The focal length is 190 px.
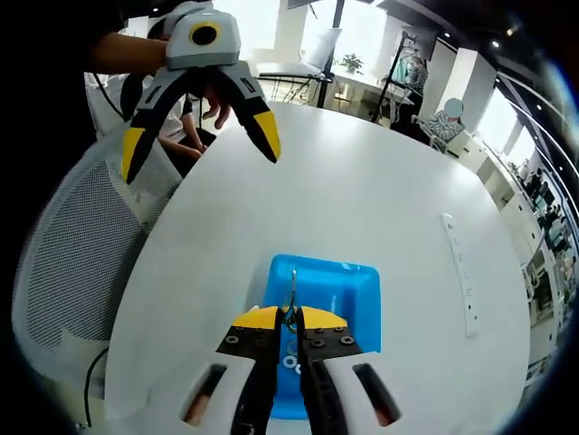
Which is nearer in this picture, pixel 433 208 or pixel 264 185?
pixel 264 185

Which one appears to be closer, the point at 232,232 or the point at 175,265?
the point at 175,265

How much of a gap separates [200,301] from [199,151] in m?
0.798

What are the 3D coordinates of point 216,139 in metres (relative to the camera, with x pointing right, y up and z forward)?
(-0.185, 0.204, 0.419)

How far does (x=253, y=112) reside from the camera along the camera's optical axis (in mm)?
149

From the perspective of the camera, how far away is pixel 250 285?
0.739 feet

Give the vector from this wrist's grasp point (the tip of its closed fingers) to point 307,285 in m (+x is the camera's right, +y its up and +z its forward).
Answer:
(0.016, -0.017, 0.104)

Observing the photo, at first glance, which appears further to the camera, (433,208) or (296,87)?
(296,87)

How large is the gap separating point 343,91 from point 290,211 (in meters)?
3.859

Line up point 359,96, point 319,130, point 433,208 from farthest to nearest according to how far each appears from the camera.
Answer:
point 359,96, point 319,130, point 433,208

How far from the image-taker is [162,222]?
0.848 feet

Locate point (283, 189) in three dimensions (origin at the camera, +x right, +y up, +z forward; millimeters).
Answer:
(-13, 56, 334)

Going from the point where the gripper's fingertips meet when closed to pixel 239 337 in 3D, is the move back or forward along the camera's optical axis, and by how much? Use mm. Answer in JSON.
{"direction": "back", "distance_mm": 55}

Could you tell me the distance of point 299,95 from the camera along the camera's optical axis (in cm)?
273.5

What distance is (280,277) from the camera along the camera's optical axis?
0.744 ft

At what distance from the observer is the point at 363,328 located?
0.184 meters

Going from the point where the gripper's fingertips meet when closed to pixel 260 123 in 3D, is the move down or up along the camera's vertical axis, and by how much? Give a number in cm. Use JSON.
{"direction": "up", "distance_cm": 14.7}

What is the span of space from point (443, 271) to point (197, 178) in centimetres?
50.3

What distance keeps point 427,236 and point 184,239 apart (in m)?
0.439

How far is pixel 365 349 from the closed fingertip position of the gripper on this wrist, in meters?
0.115

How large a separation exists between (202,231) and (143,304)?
14.1cm

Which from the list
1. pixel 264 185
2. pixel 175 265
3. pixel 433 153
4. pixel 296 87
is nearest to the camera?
pixel 175 265

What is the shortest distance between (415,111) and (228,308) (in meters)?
2.631

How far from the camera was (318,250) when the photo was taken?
0.881 ft

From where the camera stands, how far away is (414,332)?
7.90 inches

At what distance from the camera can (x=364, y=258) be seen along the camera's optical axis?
0.269 meters

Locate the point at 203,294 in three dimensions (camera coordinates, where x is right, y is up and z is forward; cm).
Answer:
(-10.9, -9.0, 20.8)
